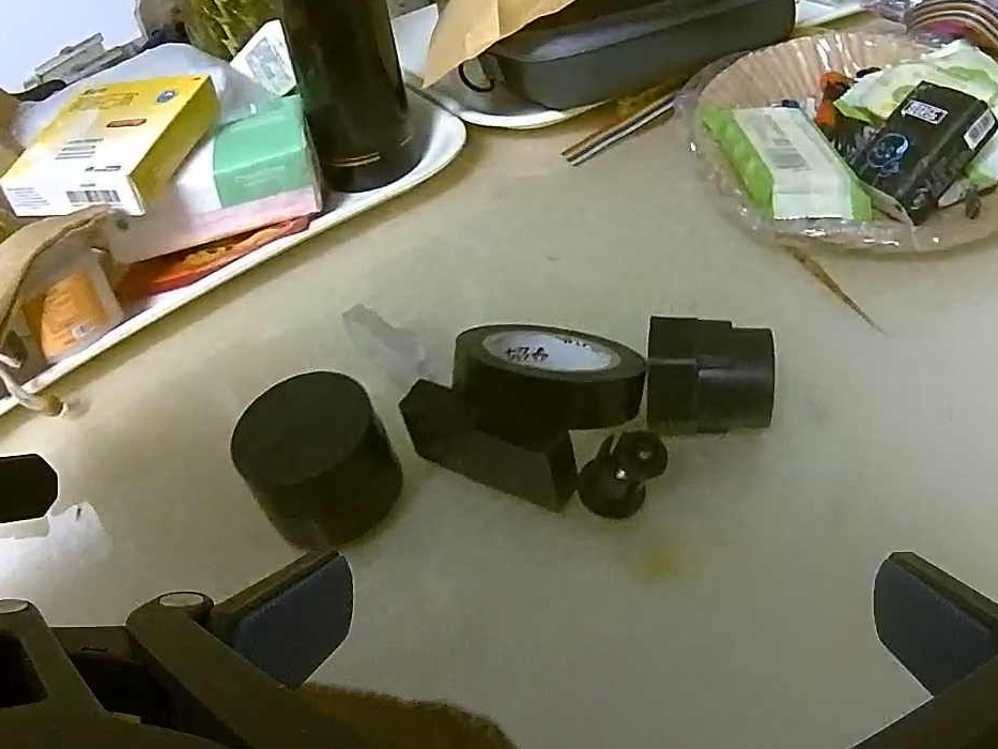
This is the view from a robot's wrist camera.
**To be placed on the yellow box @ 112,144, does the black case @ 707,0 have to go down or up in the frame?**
Down.

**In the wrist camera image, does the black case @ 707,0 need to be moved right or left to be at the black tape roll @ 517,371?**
Left.

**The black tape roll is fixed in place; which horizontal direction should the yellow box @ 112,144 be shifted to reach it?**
Right.

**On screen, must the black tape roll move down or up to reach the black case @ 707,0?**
Up.

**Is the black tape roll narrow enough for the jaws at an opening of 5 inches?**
Yes.

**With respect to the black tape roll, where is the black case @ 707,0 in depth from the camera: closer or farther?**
Farther.

